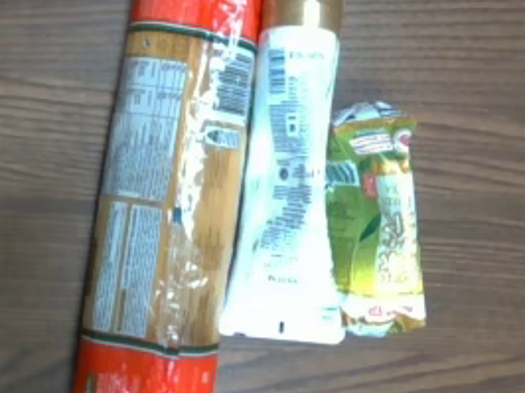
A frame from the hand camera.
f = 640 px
Operator: If a printed copy of the photo were rotated by 180 degrees once, where would the green snack pouch be, right or left?
[A] left [B] right
Robot: [A]
Operator: Imagine a barrier running down the left edge of the frame. Which would be nearer to it sideways, the pasta packet near [145, 378] or the green snack pouch?
[A] the pasta packet [B] the green snack pouch
Robot: [A]
Operator: Panning which way, left or right, would be sensible if you want the pasta packet near [145, 378] centred in the shot?
[A] left [B] right
Robot: [A]
